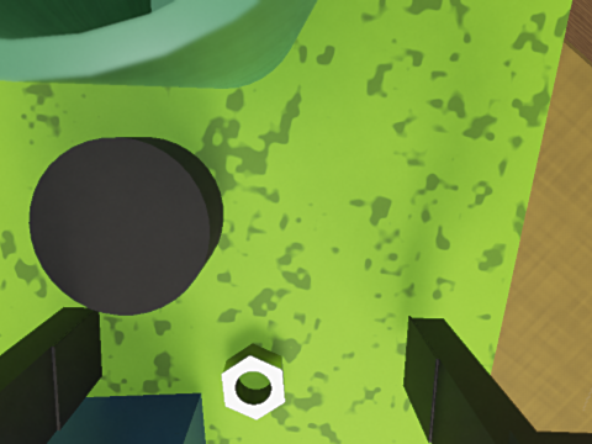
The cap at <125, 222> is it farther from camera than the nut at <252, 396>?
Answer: No
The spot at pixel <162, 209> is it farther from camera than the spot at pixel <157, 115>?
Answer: No
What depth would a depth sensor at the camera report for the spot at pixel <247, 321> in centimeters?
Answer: ~16.0 centimetres
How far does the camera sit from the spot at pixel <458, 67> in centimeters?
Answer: ~14.6 centimetres
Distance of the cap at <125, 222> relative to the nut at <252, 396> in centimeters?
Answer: ~7.5 centimetres
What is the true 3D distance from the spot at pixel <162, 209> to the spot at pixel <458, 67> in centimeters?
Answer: ~9.8 centimetres
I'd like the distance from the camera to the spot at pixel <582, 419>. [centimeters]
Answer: ~16.8 centimetres
